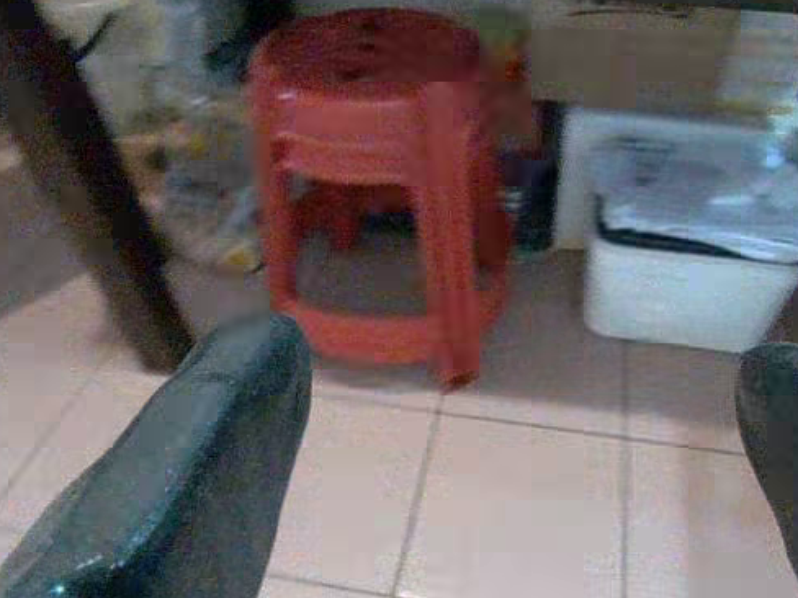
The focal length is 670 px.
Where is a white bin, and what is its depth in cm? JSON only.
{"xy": [700, 260], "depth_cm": 95.6}
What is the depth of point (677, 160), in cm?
102.0
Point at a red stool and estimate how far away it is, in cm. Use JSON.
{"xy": [383, 172], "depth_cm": 80.2}
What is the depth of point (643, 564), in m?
0.86
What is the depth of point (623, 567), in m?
0.85
